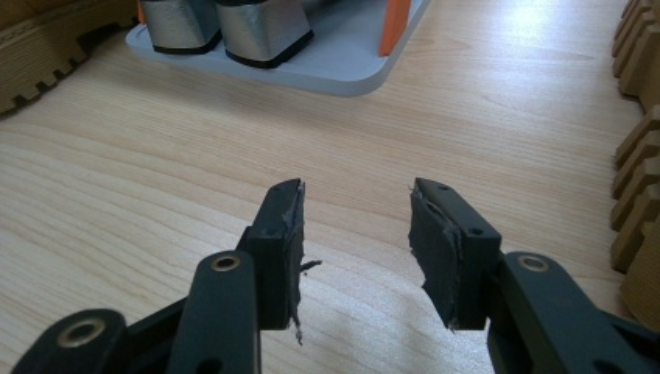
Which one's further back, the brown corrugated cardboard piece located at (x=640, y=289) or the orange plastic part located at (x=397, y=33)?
It would be the orange plastic part.
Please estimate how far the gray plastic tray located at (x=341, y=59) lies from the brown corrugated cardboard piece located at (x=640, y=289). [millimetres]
About 195 millimetres.
